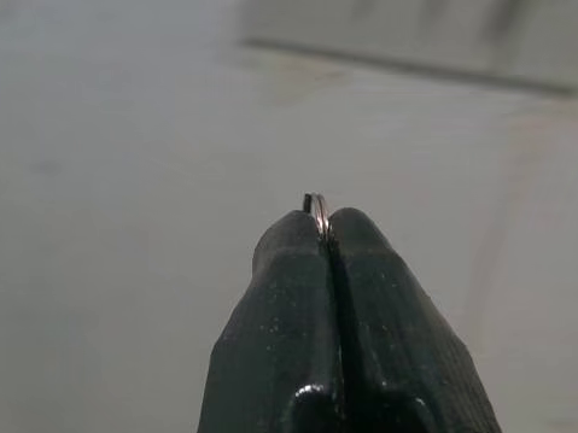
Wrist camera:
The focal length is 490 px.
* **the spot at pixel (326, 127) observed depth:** 44.5 centimeters
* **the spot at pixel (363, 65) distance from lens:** 41.5 centimeters
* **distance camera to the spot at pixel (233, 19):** 41.7 centimeters
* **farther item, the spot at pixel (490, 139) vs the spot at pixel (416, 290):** The spot at pixel (490, 139)
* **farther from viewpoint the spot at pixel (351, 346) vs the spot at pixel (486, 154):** The spot at pixel (486, 154)
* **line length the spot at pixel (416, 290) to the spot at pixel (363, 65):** 37.3 centimeters
